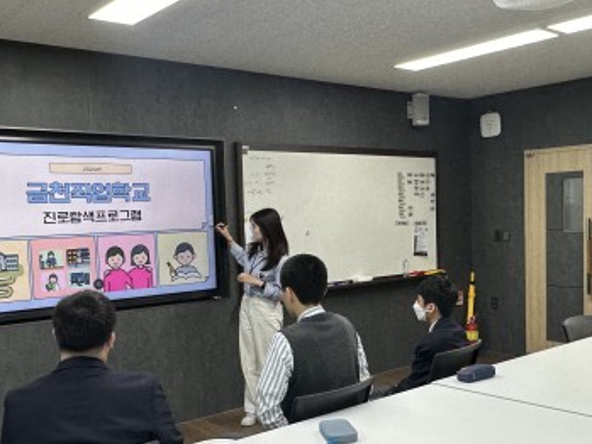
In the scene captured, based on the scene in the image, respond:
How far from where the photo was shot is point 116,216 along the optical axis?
428 centimetres

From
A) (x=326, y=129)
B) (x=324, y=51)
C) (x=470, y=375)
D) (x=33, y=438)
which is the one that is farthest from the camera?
(x=326, y=129)

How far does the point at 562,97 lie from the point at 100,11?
4.21 m

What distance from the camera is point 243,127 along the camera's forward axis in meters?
4.94

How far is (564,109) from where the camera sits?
5.86 meters

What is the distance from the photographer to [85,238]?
4157 millimetres

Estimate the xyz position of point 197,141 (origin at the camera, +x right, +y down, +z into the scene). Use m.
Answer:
(-0.70, -0.57, 4.70)

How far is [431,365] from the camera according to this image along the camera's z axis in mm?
2886

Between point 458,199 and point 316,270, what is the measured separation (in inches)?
167

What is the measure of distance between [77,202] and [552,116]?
13.8ft

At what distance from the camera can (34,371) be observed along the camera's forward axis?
3.98 metres

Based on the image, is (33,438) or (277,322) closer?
(33,438)

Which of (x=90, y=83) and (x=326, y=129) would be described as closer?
(x=90, y=83)

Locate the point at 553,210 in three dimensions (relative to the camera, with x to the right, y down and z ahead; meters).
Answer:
(2.38, -0.10, 5.98)

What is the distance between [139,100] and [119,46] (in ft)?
1.36

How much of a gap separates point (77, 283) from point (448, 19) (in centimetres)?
276

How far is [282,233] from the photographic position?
15.1 ft

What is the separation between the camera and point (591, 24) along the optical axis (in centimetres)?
397

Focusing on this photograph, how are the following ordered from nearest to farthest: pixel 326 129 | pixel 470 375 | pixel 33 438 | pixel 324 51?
pixel 33 438 → pixel 470 375 → pixel 324 51 → pixel 326 129

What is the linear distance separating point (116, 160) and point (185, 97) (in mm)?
713

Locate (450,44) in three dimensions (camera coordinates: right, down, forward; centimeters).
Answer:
(102, -117, 436)

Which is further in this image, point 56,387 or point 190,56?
point 190,56

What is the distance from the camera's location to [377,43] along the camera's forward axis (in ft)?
13.9
